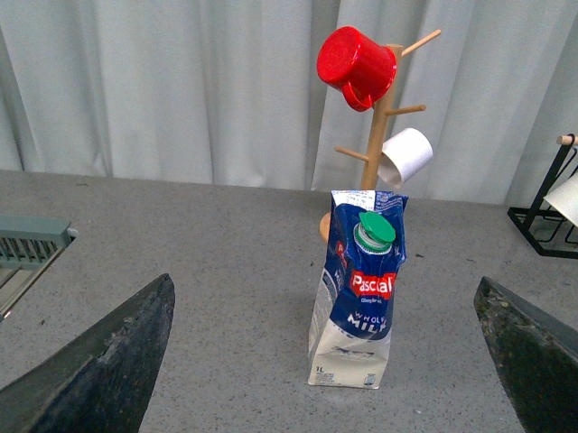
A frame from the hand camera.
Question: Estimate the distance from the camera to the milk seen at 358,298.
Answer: 27.8 cm

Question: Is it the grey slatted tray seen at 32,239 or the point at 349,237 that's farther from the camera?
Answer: The grey slatted tray seen at 32,239

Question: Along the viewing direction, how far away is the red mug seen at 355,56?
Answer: 38.9 cm

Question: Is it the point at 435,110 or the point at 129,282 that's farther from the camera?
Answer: The point at 435,110

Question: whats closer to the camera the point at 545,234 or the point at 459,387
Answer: The point at 459,387

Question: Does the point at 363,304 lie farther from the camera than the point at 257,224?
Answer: Nope

